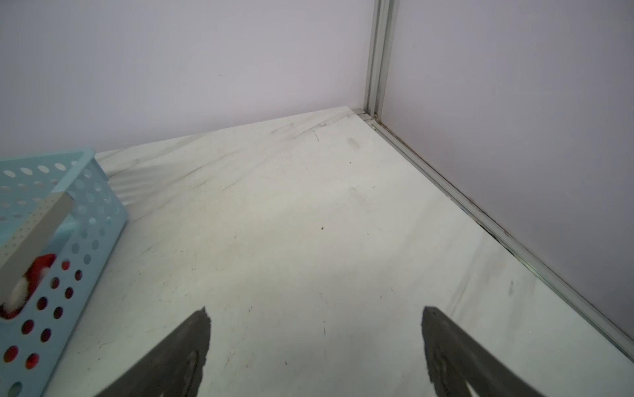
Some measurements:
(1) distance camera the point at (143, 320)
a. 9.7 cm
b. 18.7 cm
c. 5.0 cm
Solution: b
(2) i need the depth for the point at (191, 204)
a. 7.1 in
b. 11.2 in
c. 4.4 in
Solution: b
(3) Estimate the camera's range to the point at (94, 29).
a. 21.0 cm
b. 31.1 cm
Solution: b
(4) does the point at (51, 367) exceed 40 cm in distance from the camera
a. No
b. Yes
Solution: a
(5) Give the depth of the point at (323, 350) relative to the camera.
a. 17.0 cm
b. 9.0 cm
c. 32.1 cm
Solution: a
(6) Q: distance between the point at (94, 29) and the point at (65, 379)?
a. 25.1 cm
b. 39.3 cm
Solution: b
